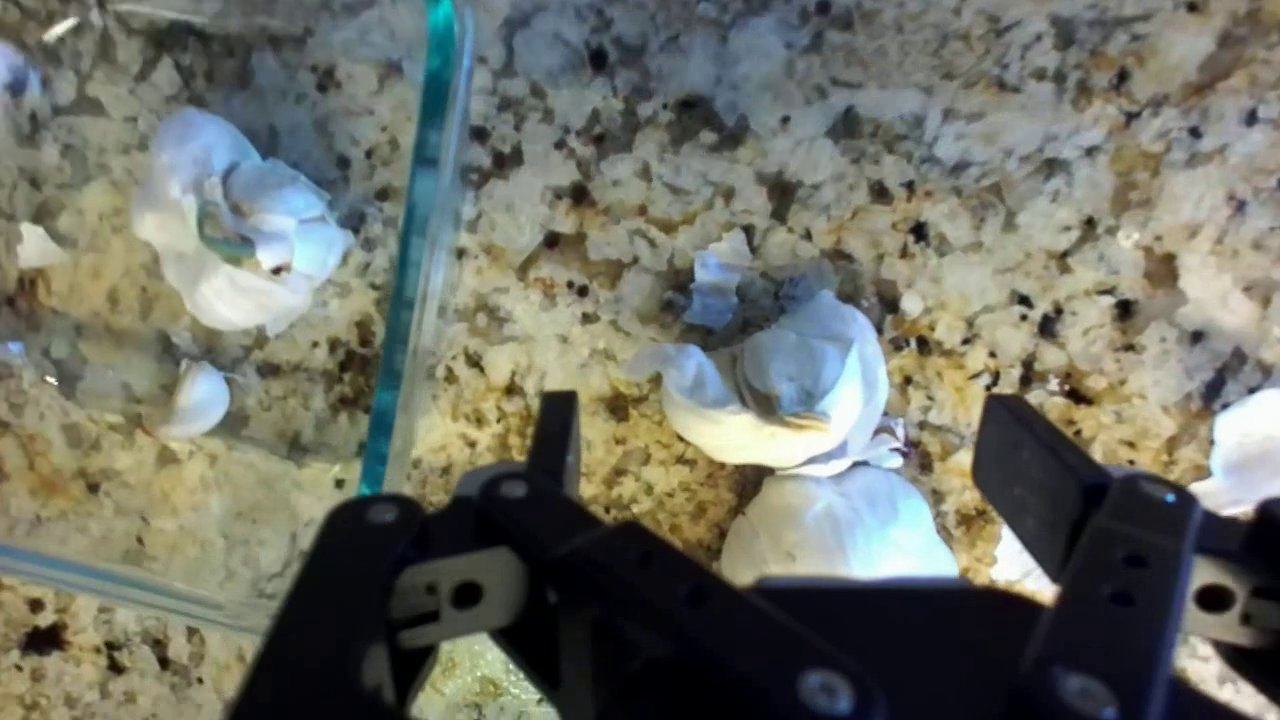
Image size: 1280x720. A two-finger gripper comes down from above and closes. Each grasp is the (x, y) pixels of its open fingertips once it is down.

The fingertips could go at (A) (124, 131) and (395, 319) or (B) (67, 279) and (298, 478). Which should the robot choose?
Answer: A

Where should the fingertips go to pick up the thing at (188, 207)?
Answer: [[180, 300], [331, 147]]

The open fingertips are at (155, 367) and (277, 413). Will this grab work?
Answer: Yes

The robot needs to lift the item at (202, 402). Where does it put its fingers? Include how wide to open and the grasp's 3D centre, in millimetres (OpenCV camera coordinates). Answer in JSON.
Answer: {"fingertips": [[160, 373], [271, 417]], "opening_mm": 37, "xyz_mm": [-129, 10, 222]}

